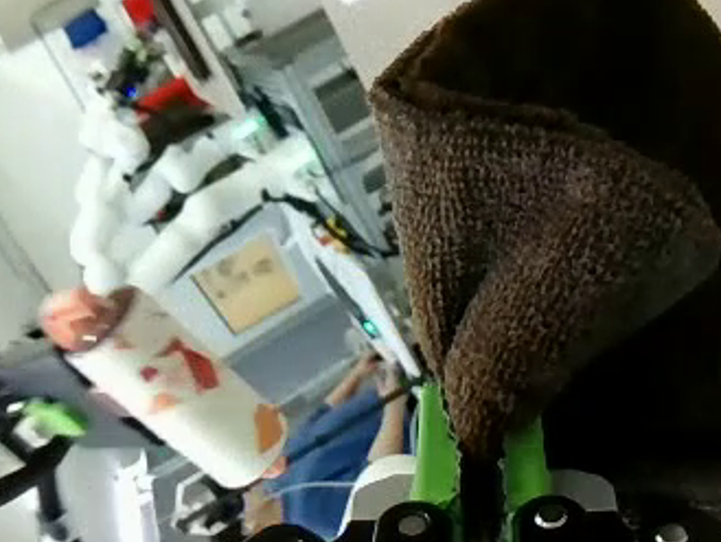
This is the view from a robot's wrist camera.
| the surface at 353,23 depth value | 28.7 inches |
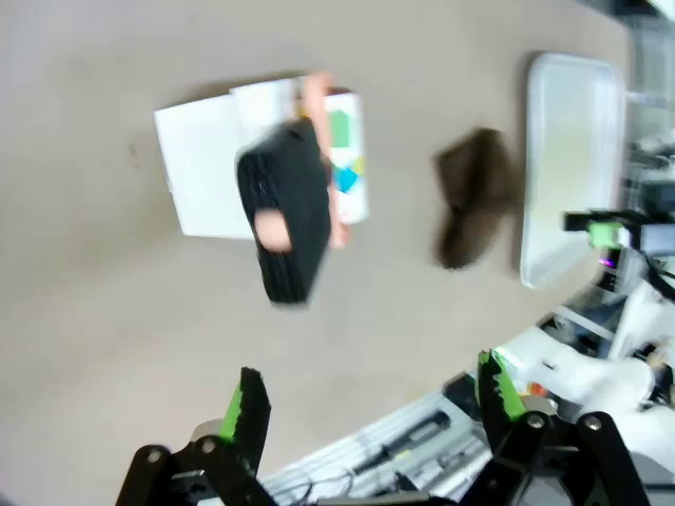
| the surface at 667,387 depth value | 69.7 inches |
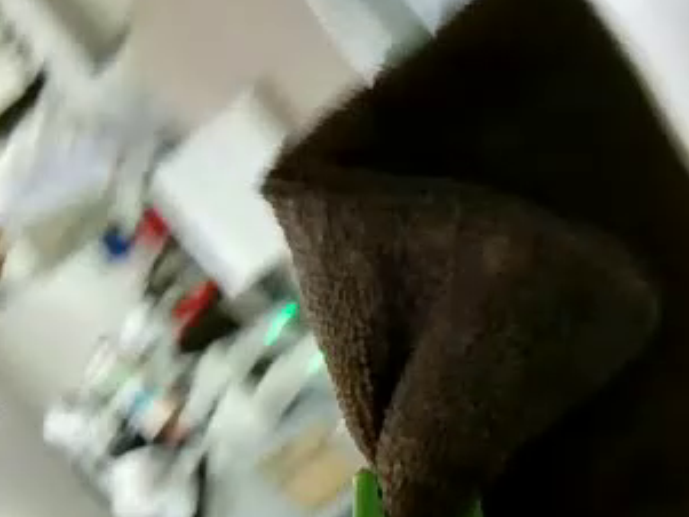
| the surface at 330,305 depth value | 5.3 inches |
